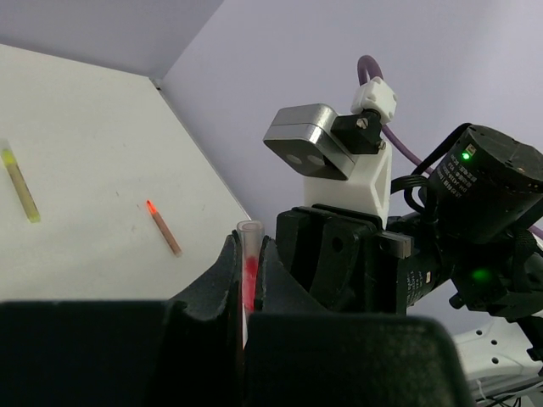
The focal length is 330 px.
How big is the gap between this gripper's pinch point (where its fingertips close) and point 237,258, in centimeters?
3.5

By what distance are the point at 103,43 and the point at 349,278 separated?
707 mm

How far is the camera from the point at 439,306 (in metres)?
0.689

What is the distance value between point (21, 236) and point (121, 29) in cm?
47.2

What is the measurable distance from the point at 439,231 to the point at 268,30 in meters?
0.662

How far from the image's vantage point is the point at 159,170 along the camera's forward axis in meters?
0.622

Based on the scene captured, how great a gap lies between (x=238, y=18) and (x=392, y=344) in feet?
2.769

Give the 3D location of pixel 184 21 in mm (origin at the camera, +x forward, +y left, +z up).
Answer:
(734, 191, 411)

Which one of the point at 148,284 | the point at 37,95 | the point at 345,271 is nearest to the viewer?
the point at 345,271

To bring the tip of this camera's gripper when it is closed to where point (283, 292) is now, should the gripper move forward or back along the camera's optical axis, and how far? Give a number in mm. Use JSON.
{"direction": "back", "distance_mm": 63}

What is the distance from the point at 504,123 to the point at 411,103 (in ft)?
0.533

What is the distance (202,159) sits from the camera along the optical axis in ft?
2.497

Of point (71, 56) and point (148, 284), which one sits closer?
point (148, 284)

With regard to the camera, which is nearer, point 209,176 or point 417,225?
point 417,225

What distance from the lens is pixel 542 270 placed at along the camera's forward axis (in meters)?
0.232

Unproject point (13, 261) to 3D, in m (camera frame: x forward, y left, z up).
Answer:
(0.349, 0.273, -0.059)

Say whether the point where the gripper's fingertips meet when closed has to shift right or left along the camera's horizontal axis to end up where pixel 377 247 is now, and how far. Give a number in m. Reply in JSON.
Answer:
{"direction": "right", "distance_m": 0.060}

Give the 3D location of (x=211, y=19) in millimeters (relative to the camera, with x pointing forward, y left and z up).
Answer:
(774, 138, 439)

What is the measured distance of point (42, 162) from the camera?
0.445 meters

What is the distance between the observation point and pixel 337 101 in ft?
2.285

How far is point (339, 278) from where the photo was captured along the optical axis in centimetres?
15.9

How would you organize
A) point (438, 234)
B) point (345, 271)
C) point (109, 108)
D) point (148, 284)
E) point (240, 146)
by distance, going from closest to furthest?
point (345, 271) → point (438, 234) → point (148, 284) → point (109, 108) → point (240, 146)

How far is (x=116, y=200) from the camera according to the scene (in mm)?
503

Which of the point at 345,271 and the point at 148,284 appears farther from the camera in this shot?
the point at 148,284

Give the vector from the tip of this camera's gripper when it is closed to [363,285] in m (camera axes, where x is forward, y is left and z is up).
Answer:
(0.015, -0.052, -0.022)

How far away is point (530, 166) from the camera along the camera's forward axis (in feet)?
0.588

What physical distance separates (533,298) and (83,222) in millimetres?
481
